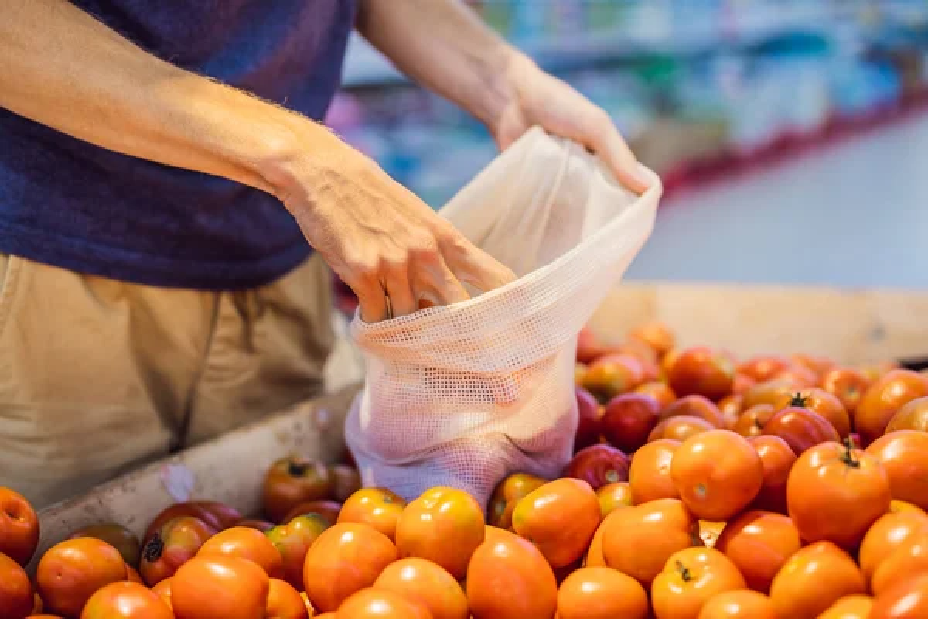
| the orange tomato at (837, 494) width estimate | 2.2 inches |
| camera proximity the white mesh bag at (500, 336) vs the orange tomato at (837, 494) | the orange tomato |
